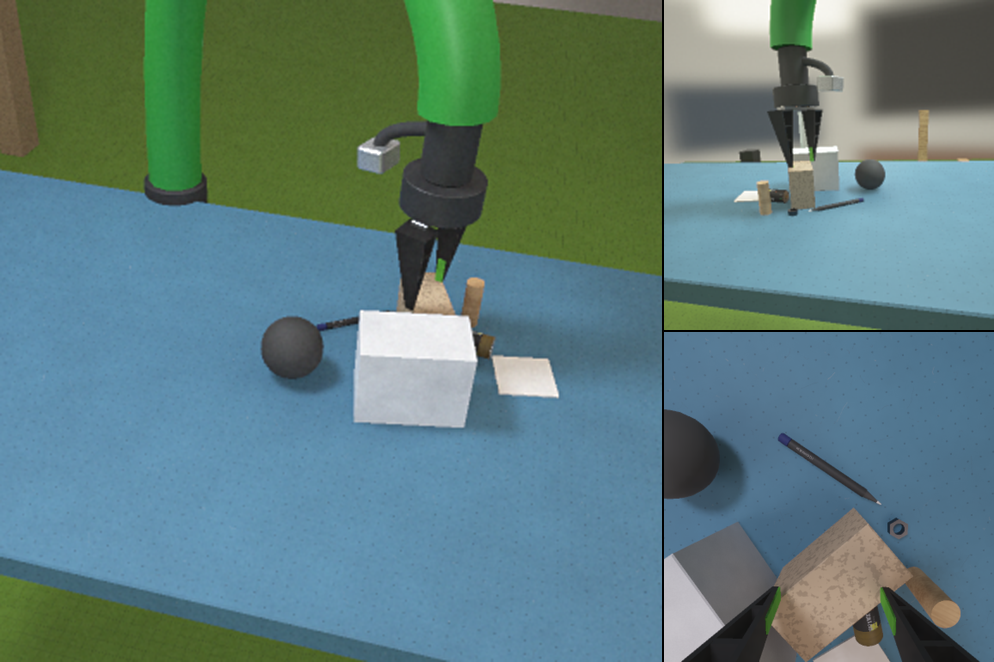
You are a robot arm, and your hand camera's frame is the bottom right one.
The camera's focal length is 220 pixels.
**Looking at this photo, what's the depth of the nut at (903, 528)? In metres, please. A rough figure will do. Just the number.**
0.20

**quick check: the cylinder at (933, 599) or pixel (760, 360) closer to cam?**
cylinder at (933, 599)

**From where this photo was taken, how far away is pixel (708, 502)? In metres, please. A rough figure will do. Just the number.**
0.20

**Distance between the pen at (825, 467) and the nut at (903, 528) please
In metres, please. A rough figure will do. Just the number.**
0.09

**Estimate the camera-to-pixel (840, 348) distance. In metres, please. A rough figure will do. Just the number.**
0.19

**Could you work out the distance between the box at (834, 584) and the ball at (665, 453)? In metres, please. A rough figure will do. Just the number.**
0.14

